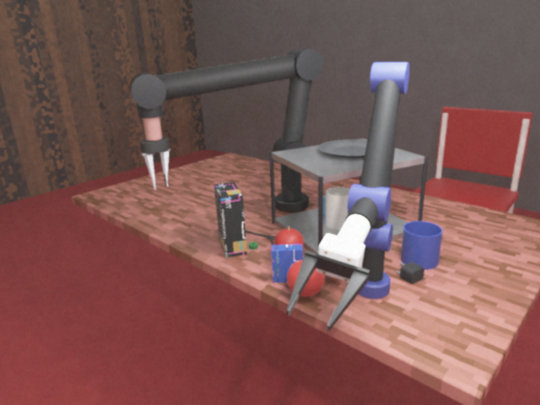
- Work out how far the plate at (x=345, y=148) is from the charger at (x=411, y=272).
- 0.435 m
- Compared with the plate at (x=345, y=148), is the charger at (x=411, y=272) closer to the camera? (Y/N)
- Y
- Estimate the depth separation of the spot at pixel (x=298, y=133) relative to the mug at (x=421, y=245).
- 0.322 m
